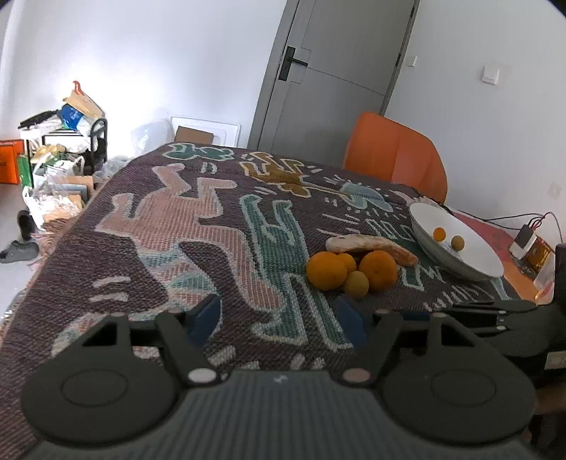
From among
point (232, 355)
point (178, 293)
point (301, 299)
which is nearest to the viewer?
point (232, 355)

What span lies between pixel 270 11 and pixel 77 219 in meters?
1.672

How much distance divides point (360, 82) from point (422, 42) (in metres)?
0.561

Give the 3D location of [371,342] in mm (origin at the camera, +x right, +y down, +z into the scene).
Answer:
(29, 34, 75)

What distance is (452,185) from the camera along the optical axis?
1.093 m

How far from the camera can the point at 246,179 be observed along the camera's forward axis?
0.398 m

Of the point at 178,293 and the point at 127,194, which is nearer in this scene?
the point at 178,293

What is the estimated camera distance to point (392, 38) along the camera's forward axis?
133.3 cm

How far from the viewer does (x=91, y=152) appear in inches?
50.17

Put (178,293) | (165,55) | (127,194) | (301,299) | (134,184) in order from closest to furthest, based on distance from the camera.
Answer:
(178,293) → (301,299) → (127,194) → (134,184) → (165,55)

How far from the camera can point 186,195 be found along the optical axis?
0.320m

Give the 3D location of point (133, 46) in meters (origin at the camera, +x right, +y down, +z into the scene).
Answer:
(-0.927, -1.204, 1.150)

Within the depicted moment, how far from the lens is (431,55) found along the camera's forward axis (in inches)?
45.01

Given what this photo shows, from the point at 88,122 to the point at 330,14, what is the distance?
166.8cm

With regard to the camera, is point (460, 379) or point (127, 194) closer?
point (460, 379)

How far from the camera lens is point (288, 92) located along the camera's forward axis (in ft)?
4.981

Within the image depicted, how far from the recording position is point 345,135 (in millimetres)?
1743

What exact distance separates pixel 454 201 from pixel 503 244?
54.7 centimetres

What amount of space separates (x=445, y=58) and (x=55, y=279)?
1805 millimetres

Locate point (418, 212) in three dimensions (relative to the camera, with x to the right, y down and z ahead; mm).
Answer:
(245, -41, 416)

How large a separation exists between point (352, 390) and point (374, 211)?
0.413 metres

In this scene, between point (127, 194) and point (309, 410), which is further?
point (127, 194)

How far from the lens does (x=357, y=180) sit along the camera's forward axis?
1.804 ft
